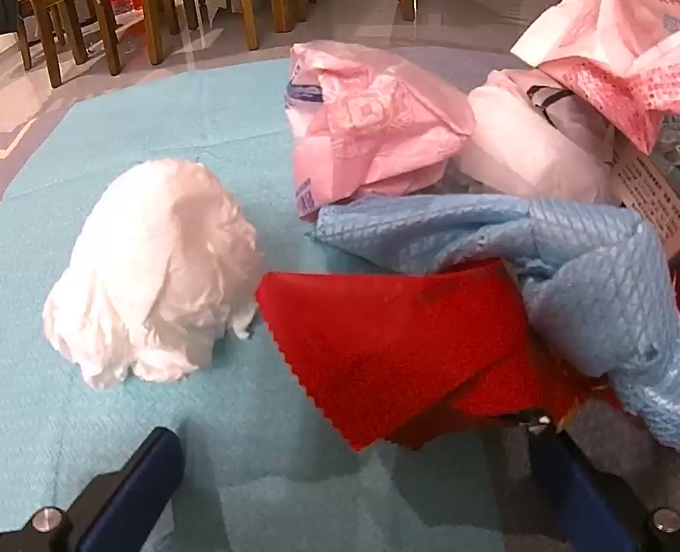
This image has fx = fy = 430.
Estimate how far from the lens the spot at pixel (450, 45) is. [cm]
~127.1 centimetres
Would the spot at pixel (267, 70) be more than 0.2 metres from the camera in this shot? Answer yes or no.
yes
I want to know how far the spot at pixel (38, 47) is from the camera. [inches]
~85.0 inches
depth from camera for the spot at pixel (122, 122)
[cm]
~30.3 centimetres
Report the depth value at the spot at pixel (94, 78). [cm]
~137.3 centimetres
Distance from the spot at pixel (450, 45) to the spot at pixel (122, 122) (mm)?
~1298 millimetres
